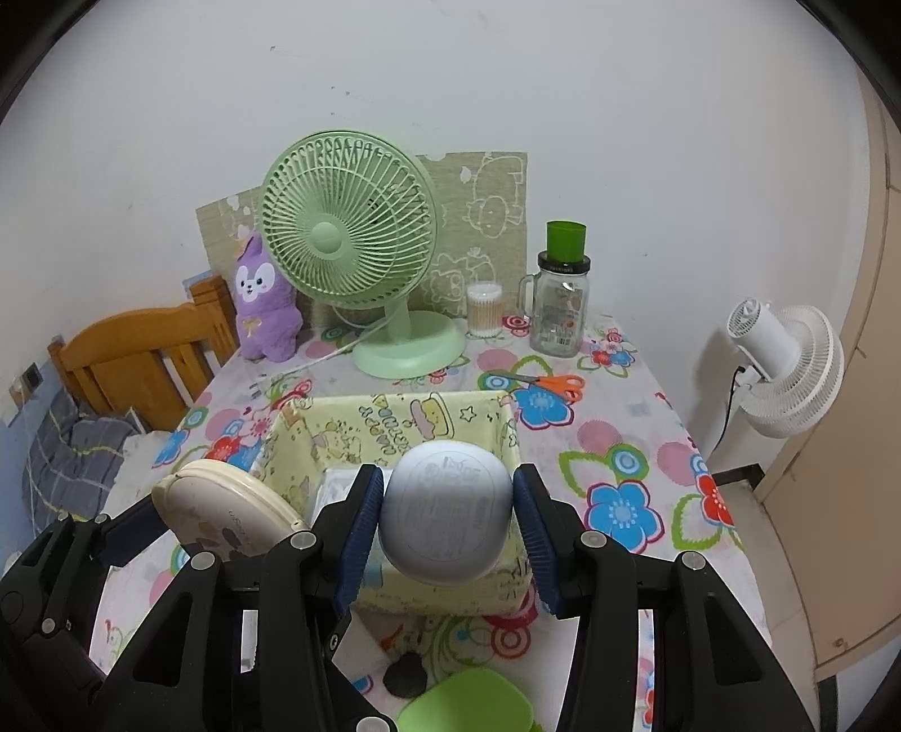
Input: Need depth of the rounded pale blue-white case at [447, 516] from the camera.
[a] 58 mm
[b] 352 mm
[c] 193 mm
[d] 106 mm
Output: [d] 106 mm
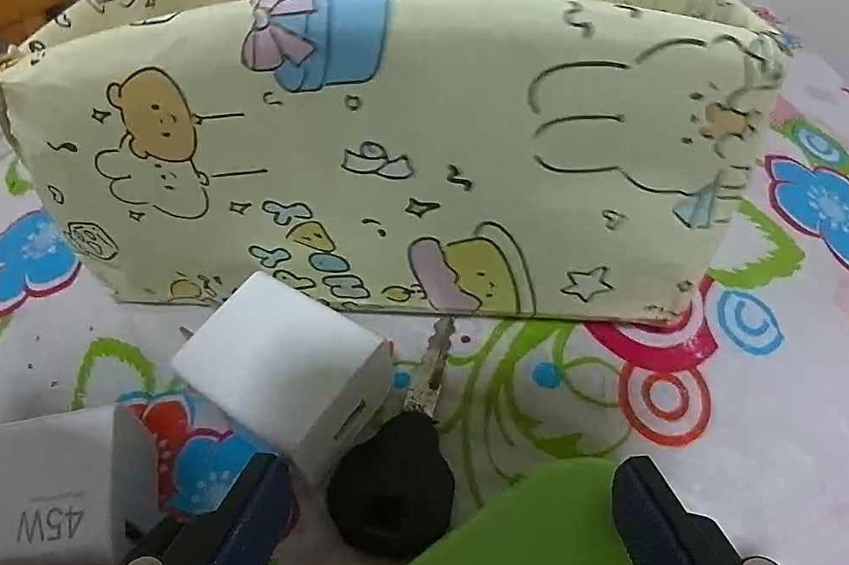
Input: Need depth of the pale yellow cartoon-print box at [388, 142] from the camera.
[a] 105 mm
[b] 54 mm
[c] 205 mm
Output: [a] 105 mm
